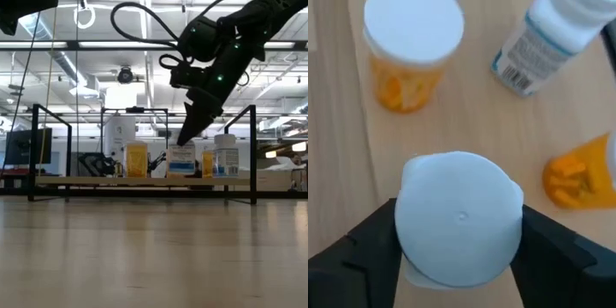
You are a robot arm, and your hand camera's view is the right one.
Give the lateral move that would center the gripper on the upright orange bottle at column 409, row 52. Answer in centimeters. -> 2 cm to the left
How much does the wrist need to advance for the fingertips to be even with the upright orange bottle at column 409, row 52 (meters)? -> 0.03 m
